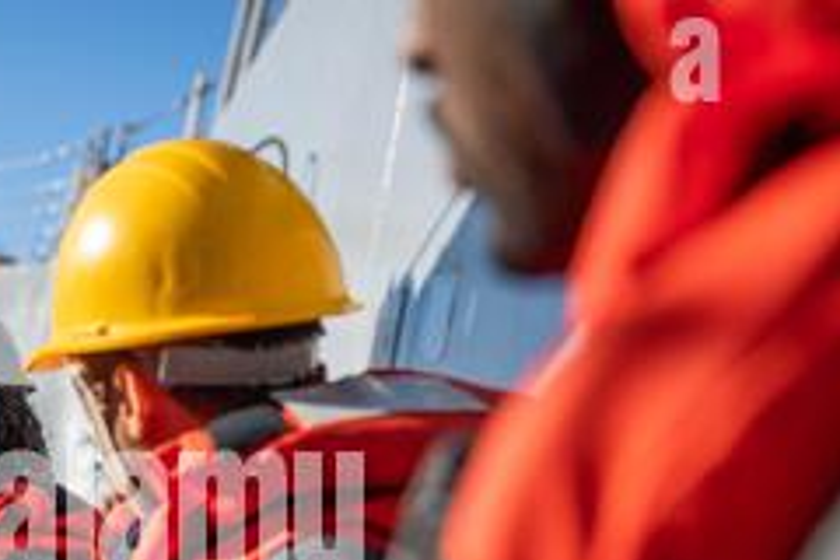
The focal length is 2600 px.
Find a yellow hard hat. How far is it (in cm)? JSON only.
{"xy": [190, 253], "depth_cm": 253.1}
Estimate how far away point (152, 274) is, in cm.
253.6
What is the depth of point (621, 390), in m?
1.569
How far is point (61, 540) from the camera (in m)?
3.170
